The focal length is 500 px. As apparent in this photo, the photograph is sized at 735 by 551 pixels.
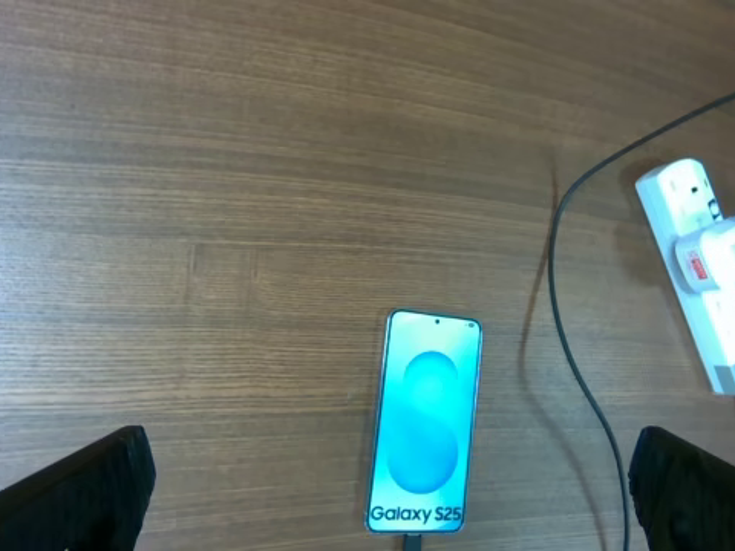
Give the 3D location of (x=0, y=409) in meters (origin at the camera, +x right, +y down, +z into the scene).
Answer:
(-0.197, 0.072, 0.278)

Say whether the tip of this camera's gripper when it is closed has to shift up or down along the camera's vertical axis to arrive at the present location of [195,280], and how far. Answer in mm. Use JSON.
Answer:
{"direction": "up", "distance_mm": 31}

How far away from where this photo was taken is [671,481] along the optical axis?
79 millimetres

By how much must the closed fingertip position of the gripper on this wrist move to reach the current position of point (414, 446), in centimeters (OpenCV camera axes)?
(2.7, 8.0, 23.5)

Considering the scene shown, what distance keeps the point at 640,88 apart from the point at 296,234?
0.34 m

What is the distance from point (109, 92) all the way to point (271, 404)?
21.5cm

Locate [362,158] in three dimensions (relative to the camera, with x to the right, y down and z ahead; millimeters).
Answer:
(-3, -82, 350)

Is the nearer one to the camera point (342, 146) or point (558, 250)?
point (342, 146)

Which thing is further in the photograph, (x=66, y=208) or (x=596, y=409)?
(x=596, y=409)

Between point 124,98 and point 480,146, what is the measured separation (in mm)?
244

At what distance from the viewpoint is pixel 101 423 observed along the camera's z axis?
29.0 centimetres

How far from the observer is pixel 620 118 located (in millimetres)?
420

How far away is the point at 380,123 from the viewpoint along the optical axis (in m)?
0.36

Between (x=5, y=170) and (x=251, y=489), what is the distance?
23.3cm

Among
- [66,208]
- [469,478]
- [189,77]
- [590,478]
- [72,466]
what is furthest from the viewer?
[590,478]

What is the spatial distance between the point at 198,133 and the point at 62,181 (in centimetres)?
8.2

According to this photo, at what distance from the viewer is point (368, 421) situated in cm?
33.2

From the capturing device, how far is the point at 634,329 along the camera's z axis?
0.40m

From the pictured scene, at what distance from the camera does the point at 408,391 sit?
1.091 ft

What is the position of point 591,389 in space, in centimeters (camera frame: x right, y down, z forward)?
(17.8, 9.1, 38.3)

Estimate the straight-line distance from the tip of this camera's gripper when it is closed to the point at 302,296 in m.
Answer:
0.24

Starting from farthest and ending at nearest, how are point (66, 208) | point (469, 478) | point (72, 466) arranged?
point (469, 478) > point (66, 208) > point (72, 466)

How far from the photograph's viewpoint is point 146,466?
97 mm

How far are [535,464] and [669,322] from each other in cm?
17.7

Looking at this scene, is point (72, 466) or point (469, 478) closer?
point (72, 466)

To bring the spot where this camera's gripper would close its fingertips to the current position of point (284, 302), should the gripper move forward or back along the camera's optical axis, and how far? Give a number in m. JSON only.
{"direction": "forward", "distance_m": 0.230}

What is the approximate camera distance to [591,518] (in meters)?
0.37
